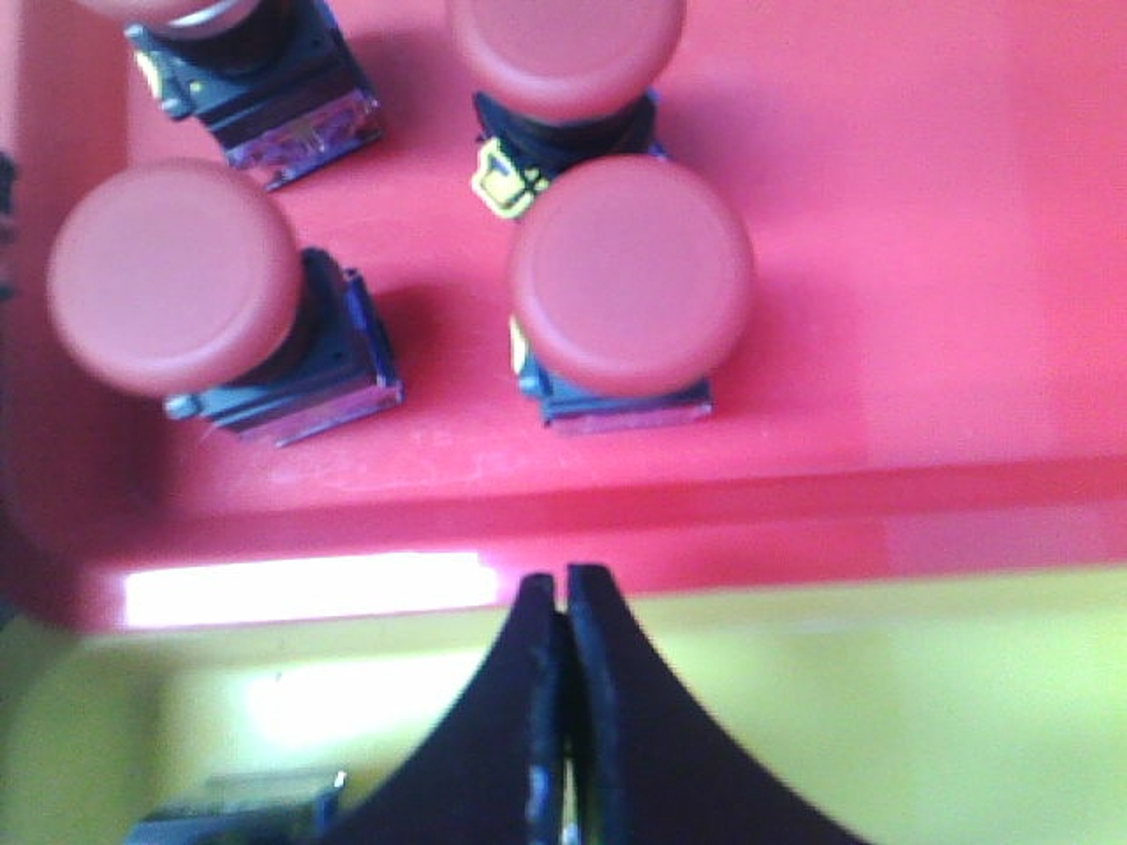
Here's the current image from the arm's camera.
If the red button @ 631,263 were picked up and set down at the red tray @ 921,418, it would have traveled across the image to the right.
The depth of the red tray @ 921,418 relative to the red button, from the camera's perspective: farther.
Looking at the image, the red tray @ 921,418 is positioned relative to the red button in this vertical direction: down.
